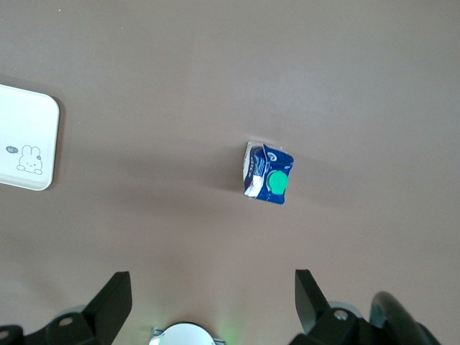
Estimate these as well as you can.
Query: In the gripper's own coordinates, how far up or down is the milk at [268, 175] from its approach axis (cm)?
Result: The up/down move of the end effector in its own frame that lines it up with the milk at [268, 175] is 2.7 cm up.
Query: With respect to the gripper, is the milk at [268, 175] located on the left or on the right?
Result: The lateral correction needed for the milk at [268, 175] is to the right.
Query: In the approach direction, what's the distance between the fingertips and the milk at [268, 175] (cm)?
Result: Only counting the approach direction, the milk at [268, 175] is forward of the fingertip plane by 26.5 cm.
